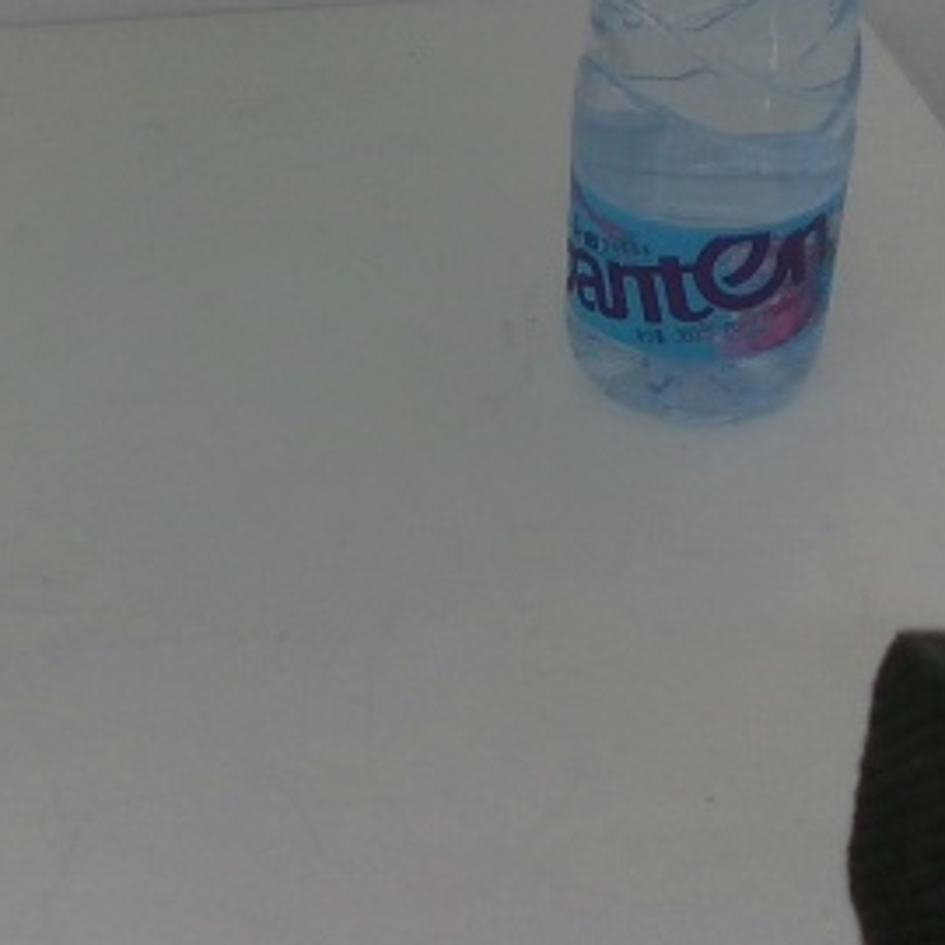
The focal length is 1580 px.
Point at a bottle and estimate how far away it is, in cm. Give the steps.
Location: (719, 82)
Edges: (590, 50), (858, 75)
Size in pixels = √((858 - 590)² + (75 - 50)²) = 269 px
Physical size ≈ 6.1 cm
Depth = focal length × physical size / size in pixels = 1580 × 6.1 / 269 = 35.8 cm
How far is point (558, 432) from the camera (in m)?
0.407
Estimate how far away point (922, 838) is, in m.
0.107
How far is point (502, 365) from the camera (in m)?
0.432
